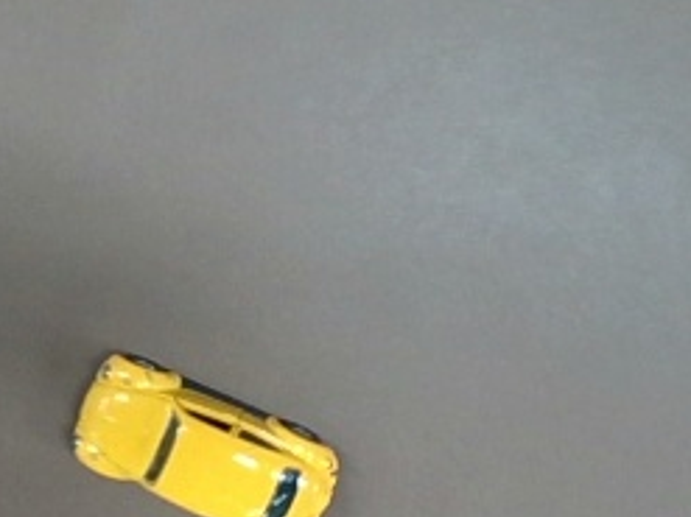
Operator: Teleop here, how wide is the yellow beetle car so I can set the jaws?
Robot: I'd estimate 4.8 cm.
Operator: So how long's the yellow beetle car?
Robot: About 10.4 cm.
